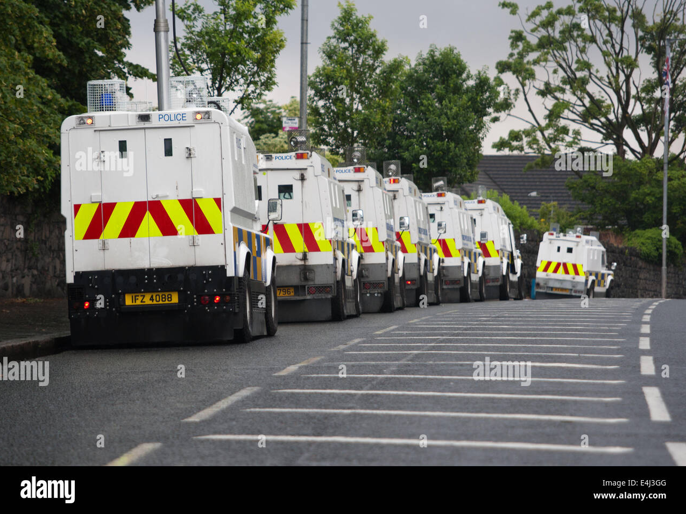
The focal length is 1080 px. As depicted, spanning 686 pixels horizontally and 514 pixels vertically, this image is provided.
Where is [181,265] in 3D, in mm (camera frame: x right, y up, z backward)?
(-1946, -101, -12977)

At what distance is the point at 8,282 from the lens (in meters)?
21.7

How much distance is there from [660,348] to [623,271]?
139ft

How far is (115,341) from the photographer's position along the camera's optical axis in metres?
13.1

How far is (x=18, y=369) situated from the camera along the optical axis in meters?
11.3

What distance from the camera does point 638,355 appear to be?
11.5m

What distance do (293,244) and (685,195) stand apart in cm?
3882

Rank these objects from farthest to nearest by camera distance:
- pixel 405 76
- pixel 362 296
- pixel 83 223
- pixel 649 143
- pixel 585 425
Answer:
pixel 649 143 > pixel 405 76 > pixel 362 296 > pixel 83 223 > pixel 585 425

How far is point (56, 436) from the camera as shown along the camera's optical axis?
682cm

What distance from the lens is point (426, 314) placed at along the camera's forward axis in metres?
20.9

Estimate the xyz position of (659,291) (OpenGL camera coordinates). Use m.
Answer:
(17.02, -1.86, -57.81)

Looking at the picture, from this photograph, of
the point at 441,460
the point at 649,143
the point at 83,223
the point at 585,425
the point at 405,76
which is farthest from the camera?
the point at 649,143

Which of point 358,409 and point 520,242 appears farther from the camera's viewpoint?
point 520,242

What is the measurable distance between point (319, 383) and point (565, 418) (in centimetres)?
261

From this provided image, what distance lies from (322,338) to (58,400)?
604cm

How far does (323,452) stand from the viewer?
19.5 ft

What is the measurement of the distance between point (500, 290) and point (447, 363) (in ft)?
86.8

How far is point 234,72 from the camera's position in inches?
1017

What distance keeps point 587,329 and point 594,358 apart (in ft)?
15.3

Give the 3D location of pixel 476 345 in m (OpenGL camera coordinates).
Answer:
(1.59, -1.05, -12.79)

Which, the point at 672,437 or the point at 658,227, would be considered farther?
the point at 658,227

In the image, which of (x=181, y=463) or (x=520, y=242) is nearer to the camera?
(x=181, y=463)

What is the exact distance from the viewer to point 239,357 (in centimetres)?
1172
